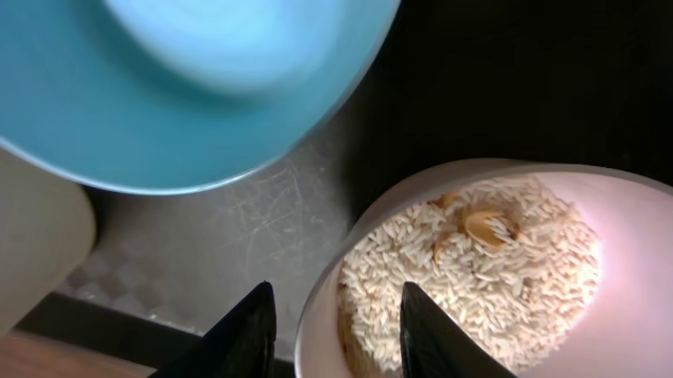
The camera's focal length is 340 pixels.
hand lateral shift for the blue bowl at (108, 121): 65mm left
the blue bowl offset above or below gripper aim (wrist camera): 48mm up
the blue bowl distance along gripper axis: 24mm
